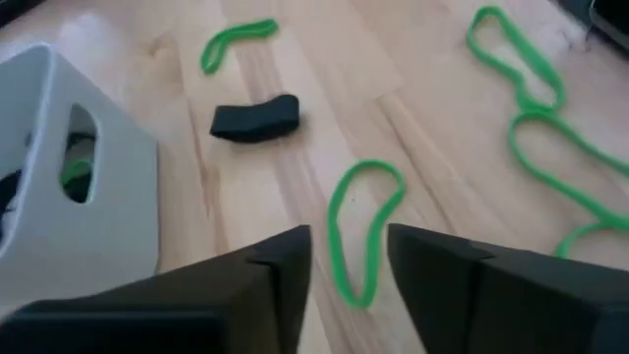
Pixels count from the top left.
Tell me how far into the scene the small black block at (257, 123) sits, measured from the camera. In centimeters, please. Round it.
approximately 19 centimeters
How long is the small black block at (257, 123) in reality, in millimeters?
approximately 55 millimeters
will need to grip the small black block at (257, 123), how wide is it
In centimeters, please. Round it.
approximately 2 centimeters
